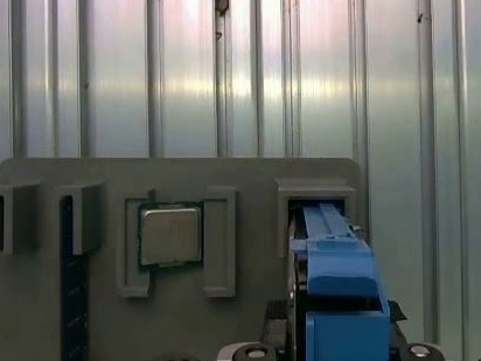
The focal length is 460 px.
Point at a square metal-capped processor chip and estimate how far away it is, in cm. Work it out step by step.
Pixel: (169, 229)
Opposite edges: (140, 235), (200, 235)
Size in pixels = 200 − 140 = 60 px
Actual size ≈ 3.2 cm
Depth = focal length × actual size / size in pixels = 460 × 3.2 / 60 = 24.5 cm
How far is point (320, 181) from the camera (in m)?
0.263
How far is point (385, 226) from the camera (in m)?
0.273
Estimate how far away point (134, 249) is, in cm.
25.4
